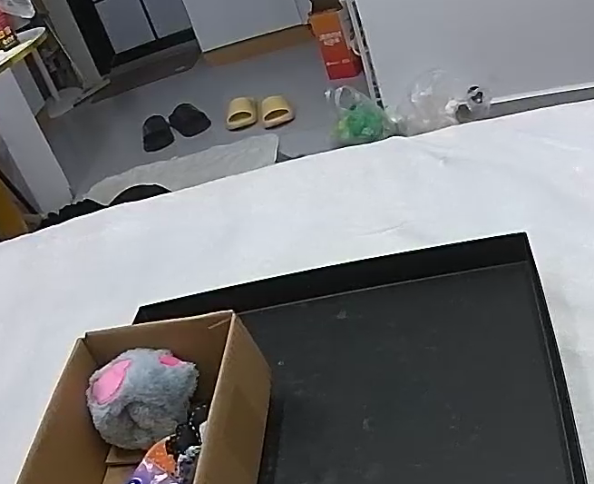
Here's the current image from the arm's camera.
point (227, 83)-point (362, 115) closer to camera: point (362, 115)
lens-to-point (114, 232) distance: 1.0m
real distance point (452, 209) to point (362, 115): 1.1m
